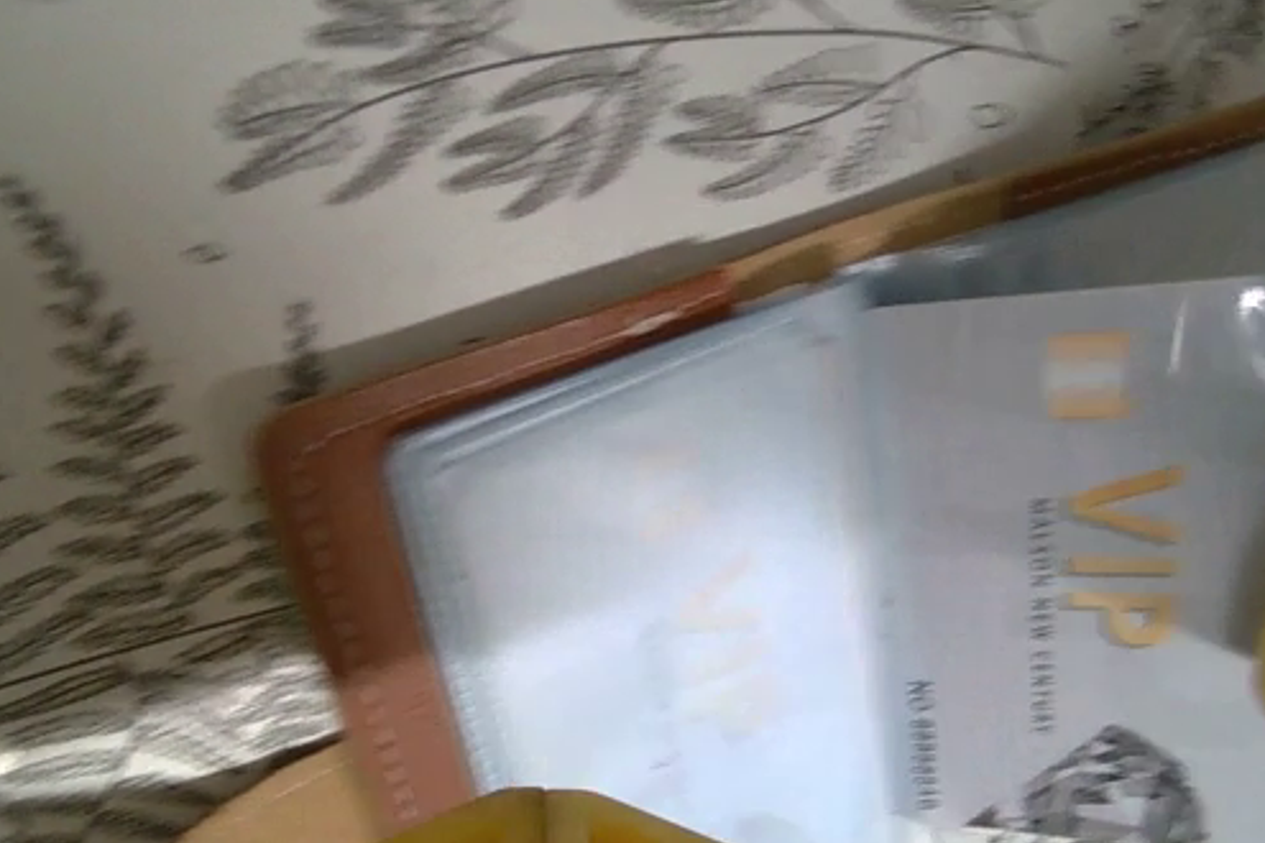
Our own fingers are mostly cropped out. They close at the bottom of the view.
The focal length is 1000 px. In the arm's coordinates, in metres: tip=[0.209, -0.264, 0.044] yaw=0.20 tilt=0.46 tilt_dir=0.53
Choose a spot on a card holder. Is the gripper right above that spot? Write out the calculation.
Card holder: at (325, 450)
Spot straight below the gripper: (443, 703)
Offset right in the picture: about -0.011 m
Offset up in the picture: about 0.032 m
Picture right, in the arm's axes = (cos(yaw), sin(yaw)) = (cos(0.20), sin(0.20)) = (0.980, 0.199)
Picture up, in the arm's axes = (-sin(yaw), cos(yaw)) = (-0.199, 0.980)
Move = offset right * picture right + offset up * picture up = -0.011 * (0.980, 0.199) + 0.032 * (-0.199, 0.980) = (-0.017, 0.029) m
Goal = tip + move = (0.209, -0.264) + (-0.017, 0.029) = (0.192, -0.235) m
Length of the move = sqrt((-0.017)^2 + 0.029^2) = 0.034 m
Lined up (within 0.02 m)? 0.034 >= 0.02, so no
